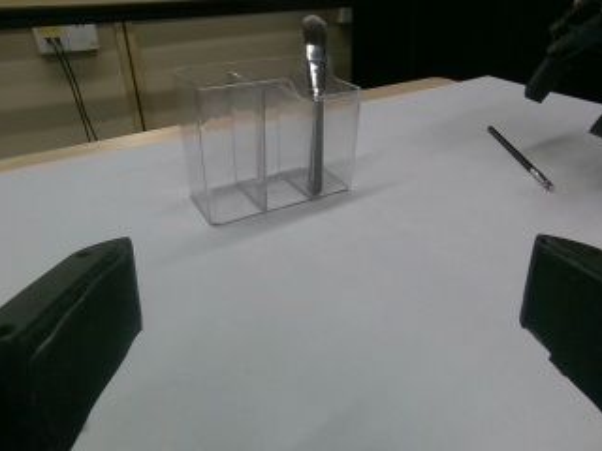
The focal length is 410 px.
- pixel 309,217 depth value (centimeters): 31.3
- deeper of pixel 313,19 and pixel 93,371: pixel 313,19
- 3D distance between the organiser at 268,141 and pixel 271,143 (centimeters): 0.3
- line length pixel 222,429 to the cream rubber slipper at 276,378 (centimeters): No cream rubber slipper visible
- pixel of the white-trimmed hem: White-trimmed hem not found
